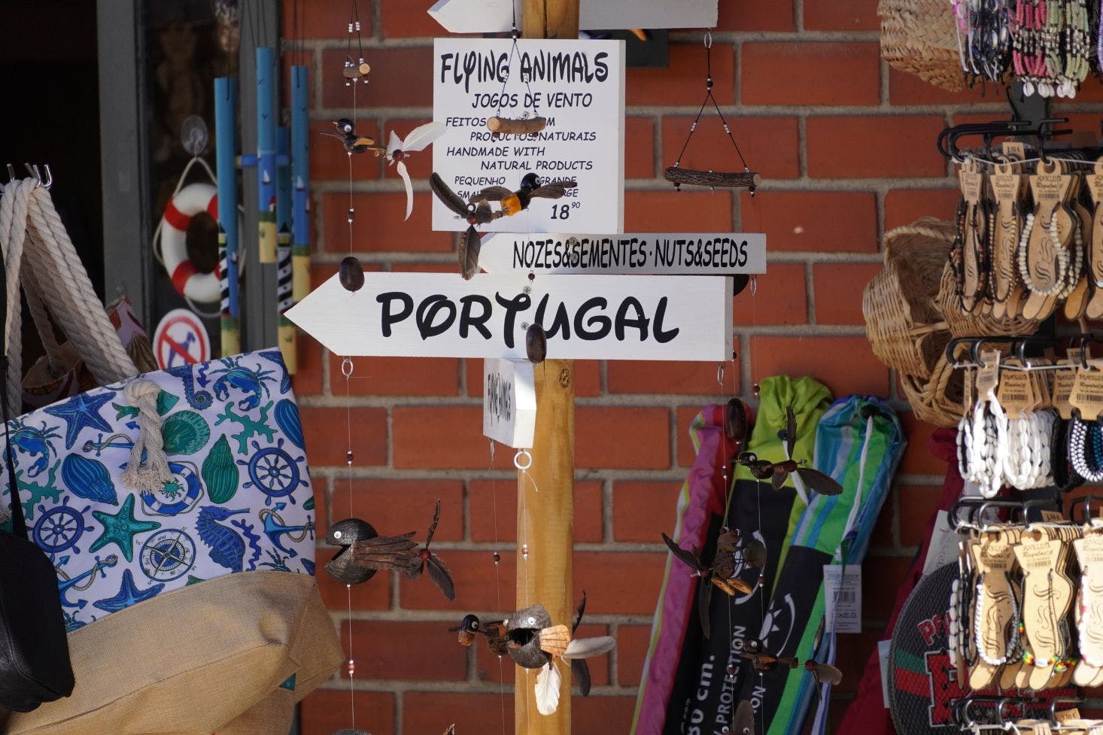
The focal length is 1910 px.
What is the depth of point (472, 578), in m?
2.164
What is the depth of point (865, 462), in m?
2.018
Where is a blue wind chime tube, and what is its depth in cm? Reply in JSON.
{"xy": [227, 208], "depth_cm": 215.9}
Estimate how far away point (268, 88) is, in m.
2.114
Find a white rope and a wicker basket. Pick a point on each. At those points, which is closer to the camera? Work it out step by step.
White rope: at (73, 293), depth: about 167.7 cm
Wicker basket: at (909, 298), depth: about 191.1 cm
Depths: 167.7 < 191.1
Closer to the camera: white rope
